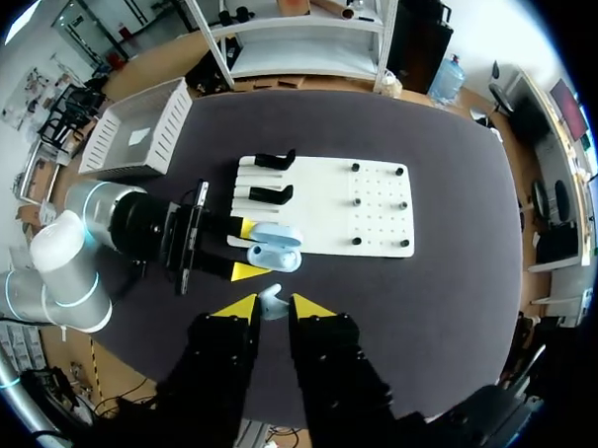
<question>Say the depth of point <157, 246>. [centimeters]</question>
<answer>~17.1 cm</answer>
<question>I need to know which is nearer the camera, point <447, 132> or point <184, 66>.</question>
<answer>point <447, 132></answer>
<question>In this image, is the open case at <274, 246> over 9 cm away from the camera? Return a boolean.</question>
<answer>true</answer>
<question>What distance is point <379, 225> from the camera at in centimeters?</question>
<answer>~30.9 cm</answer>
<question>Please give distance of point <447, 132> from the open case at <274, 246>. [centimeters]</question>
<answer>~45.2 cm</answer>
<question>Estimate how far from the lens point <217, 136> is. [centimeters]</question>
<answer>~37.6 cm</answer>
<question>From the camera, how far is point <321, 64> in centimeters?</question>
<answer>~117.3 cm</answer>
